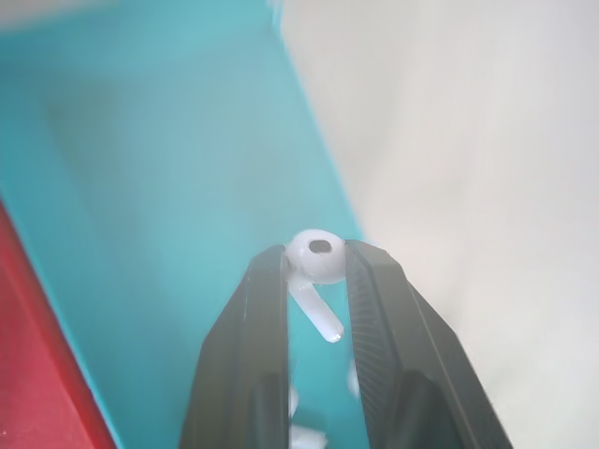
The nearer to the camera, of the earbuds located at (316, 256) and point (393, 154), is the earbuds located at (316, 256).
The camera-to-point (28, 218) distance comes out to 4.1 inches.
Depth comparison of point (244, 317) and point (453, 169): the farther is point (453, 169).
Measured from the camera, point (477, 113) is 5.9 inches away.
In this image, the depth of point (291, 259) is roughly 3.8 inches.
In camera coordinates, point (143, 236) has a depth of 5.0 inches.
